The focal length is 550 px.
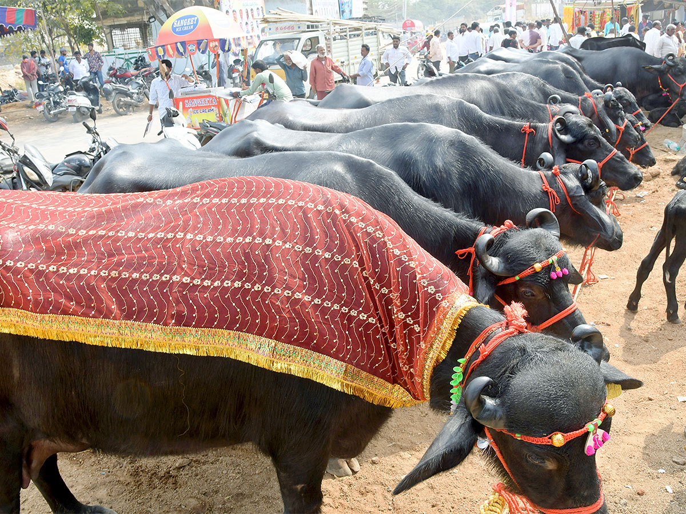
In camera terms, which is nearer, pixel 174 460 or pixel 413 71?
pixel 174 460

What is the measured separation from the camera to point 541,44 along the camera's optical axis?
61.2 feet

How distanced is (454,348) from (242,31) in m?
11.2

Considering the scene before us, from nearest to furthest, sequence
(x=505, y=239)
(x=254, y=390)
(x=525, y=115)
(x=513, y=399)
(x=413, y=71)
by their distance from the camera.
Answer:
(x=513, y=399)
(x=254, y=390)
(x=505, y=239)
(x=525, y=115)
(x=413, y=71)

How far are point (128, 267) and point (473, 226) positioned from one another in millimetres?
1963

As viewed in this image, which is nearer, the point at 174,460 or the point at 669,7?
the point at 174,460

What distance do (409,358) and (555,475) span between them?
659 mm

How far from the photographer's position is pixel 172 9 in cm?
2047

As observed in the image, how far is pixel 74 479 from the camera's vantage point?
3.38 m

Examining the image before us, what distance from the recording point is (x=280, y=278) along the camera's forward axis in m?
2.16

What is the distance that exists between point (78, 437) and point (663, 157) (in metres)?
9.23

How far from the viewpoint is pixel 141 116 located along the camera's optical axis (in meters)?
16.9

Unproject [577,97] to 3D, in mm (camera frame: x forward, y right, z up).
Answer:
(7586, 3231, 2192)

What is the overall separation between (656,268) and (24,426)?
5403mm

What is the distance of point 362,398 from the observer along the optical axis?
225cm

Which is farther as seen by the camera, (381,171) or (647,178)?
(647,178)

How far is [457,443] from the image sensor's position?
193 cm

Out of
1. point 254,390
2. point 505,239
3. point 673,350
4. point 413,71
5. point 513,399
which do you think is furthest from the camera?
point 413,71

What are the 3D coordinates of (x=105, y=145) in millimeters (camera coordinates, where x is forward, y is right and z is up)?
(7383, -3183, 1490)

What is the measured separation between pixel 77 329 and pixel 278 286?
2.66 ft

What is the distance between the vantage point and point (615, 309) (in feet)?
15.9

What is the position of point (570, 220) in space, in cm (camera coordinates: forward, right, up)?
(416, 171, 28)

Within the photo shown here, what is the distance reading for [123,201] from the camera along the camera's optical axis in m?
2.52
